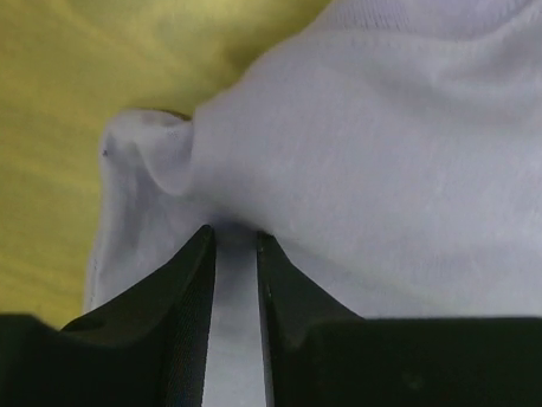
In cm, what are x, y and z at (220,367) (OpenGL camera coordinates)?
(-1.9, -6.2, -17.8)

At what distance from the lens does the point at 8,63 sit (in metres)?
0.137

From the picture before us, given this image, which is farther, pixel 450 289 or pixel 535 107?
pixel 450 289

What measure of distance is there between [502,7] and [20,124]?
0.496 ft

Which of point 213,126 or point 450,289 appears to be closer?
point 213,126

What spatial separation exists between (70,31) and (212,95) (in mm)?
47

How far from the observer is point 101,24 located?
5.30 inches

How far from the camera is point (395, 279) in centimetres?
16.0

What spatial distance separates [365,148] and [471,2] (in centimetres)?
5.2

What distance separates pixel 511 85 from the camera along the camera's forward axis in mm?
138

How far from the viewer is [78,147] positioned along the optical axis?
146mm

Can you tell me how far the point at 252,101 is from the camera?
0.461 ft

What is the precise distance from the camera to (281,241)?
156mm

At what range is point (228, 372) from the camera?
17.9cm

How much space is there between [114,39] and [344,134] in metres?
0.076

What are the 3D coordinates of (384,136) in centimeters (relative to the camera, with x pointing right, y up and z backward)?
(3.5, 2.1, -14.4)

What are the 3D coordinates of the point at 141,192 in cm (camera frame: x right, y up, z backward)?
(-4.2, 0.4, -14.8)

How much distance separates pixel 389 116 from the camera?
5.62 inches

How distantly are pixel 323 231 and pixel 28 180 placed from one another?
0.322 feet
